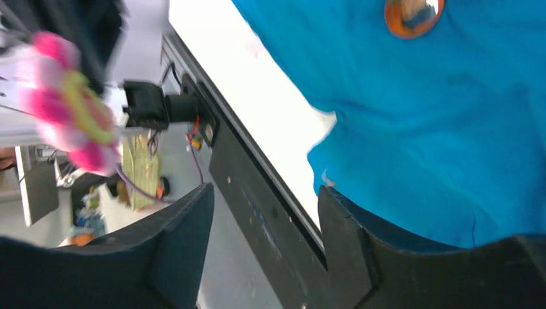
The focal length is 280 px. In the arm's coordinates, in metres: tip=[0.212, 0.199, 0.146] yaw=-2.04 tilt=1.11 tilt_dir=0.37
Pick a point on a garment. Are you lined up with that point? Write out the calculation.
Garment: pixel (431, 154)
Where the gripper would land, going straight down: (408, 155)
Offset right in the image: about 0.018 m
Offset up in the image: about 0.005 m
Image right, in the arm's axes = (cos(yaw), sin(yaw)) = (cos(-2.04), sin(-2.04)) = (-0.452, -0.892)
Image up, in the arm's axes = (-sin(yaw), cos(yaw)) = (0.892, -0.452)
Move = offset right * image right + offset up * image up = 0.018 * (-0.452, -0.892) + 0.005 * (0.892, -0.452) = (-0.004, -0.018) m
Target = tip + move = (0.212, 0.199) + (-0.004, -0.018) = (0.208, 0.181) m
Distance to move = sqrt((-0.004)^2 + (-0.018)^2) = 0.018 m
Lined up (within 0.02 m)? 0.018 < 0.02, so yes
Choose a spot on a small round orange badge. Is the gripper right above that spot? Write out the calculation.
Small round orange badge: pixel (412, 15)
Where the gripper would land, going straight down: (408, 155)
Offset right in the image: about -0.007 m
Offset up in the image: about 0.105 m
Image right, in the arm's axes = (cos(yaw), sin(yaw)) = (cos(-2.04), sin(-2.04)) = (-0.452, -0.892)
Image up, in the arm's axes = (-sin(yaw), cos(yaw)) = (0.892, -0.452)
Move = offset right * image right + offset up * image up = -0.007 * (-0.452, -0.892) + 0.105 * (0.892, -0.452) = (0.097, -0.041) m
Target = tip + move = (0.212, 0.199) + (0.097, -0.041) = (0.309, 0.158) m
Distance to move = sqrt(0.097^2 + (-0.041)^2) = 0.105 m
Lined up (within 0.02 m)? 0.105 >= 0.02, so no
